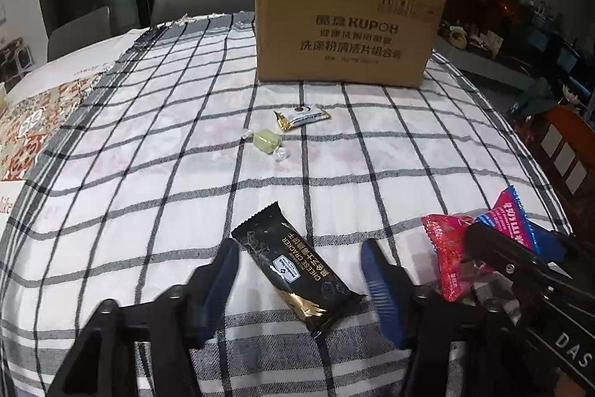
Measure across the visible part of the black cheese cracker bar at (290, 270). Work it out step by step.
Real size ≈ 3.5 cm
Opposite edges: (273, 286), (315, 250)
Size in pixels = √((315 - 273)² + (286 - 250)²) = 55 px
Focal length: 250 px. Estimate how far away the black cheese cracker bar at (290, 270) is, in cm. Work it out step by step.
Distance from the camera = focal length · real size / size in pixels = 250 · 3.5 / 55 = 15.9 cm
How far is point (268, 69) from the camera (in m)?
0.29
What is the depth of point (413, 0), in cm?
22.3
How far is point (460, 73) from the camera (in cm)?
39.7
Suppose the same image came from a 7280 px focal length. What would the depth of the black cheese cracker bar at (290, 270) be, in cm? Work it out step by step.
Distance from the camera = focal length · real size / size in pixels = 7280 · 3.5 / 55 = 463.3 cm
